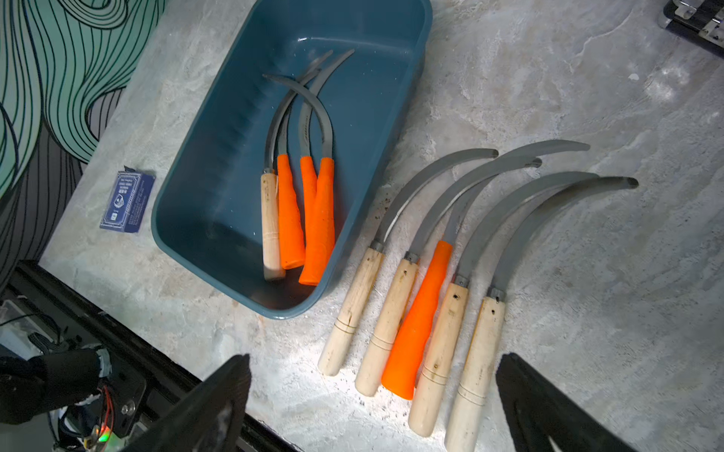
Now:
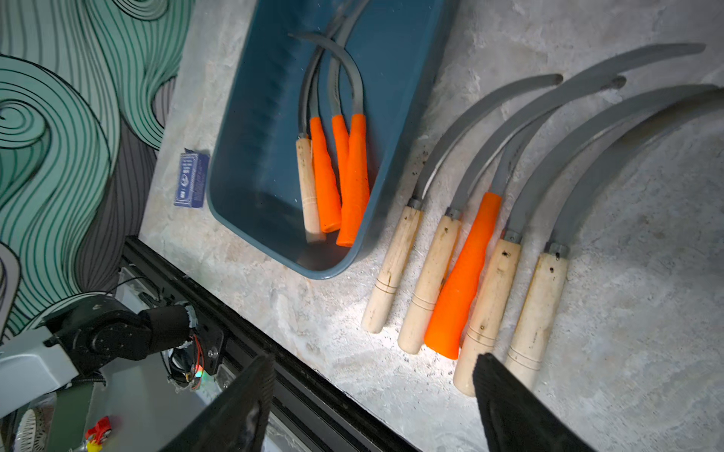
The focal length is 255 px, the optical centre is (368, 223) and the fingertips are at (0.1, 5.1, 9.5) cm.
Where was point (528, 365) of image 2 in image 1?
[474, 401]
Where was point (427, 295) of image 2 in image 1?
[385, 335]
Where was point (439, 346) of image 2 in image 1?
[396, 386]
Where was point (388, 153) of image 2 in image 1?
[358, 199]
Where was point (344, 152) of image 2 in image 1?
[311, 192]
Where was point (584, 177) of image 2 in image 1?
[515, 234]
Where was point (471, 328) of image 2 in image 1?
[425, 367]
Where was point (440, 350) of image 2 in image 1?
[397, 390]
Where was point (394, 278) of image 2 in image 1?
[354, 318]
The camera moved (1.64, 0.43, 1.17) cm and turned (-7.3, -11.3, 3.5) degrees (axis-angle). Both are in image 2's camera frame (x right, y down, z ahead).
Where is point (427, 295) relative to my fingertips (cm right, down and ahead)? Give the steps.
Same point in image 1: (385, 335)
Lens distortion: small
Corrected for the turn = (385, 335) rotated by (7.3, 11.3, -3.5) degrees = (441, 298)
Parallax in x = 441 − 427 = 14 px
Pixels from centre = 441 − 368 = 73 px
Depth = (focal length × move right − pixels from centre × move ahead) / parallax = (255 × 1.64 − 73 × 1.17) / 14 = (418.2 − 85.41) / 14 = 332.79 / 14 = 23.8 cm
Right of the camera ≈ 5.5 cm
Down from the camera ≈ 6.3 cm
From the fingertips = (right, down, depth) − fingertips = (5.5, 6.3, 23.8) − (0.1, 5.1, 9.5) = (5.4, 1.2, 14.3) cm
Between the fingers? no
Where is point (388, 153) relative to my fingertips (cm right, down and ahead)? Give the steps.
Same point in image 1: (358, 199)
Lens distortion: small
Corrected for the turn = (358, 199) rotated by (7.3, 11.3, -3.5) degrees = (406, 164)
Parallax in x = 406 − 388 = 18 px
Pixels from centre = 406 − 368 = 38 px
Depth = (focal length × move right − pixels from centre × move ahead) / parallax = (255 × 1.64 − 38 × 1.17) / 18 = (418.2 − 44.46) / 18 = 373.74 / 18 = 20.8 cm
Right of the camera ≈ 1.7 cm
Down from the camera ≈ -5.4 cm
From the fingertips = (right, down, depth) − fingertips = (1.7, -5.4, 20.8) − (0.1, 5.1, 9.5) = (1.6, -10.5, 11.3) cm
Between the fingers? no
